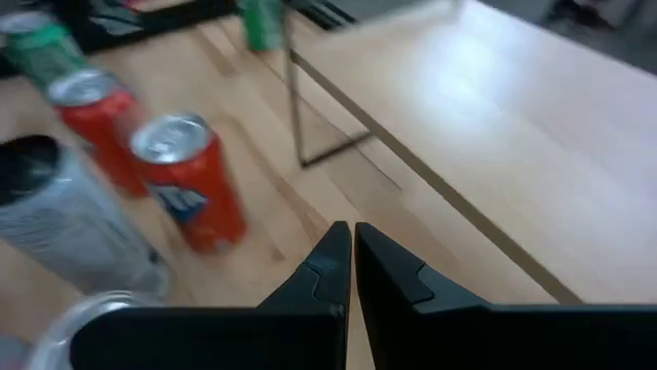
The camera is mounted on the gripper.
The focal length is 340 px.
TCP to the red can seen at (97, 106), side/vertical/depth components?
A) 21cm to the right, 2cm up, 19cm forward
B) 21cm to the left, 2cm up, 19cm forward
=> B
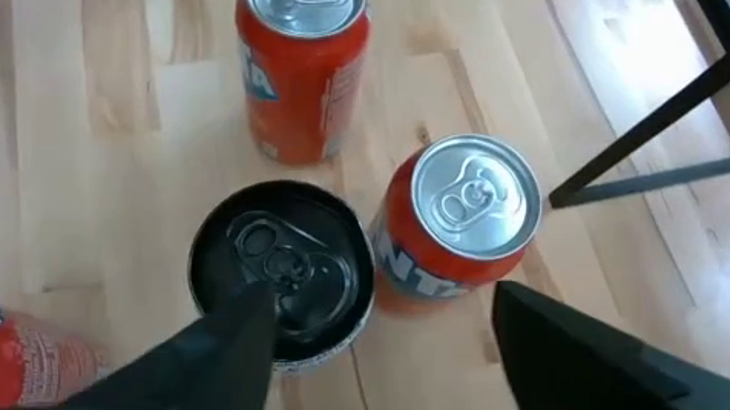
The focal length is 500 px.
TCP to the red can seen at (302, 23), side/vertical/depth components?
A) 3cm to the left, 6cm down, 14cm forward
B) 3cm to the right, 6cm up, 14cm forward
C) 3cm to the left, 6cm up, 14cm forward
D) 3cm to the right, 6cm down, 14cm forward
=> C
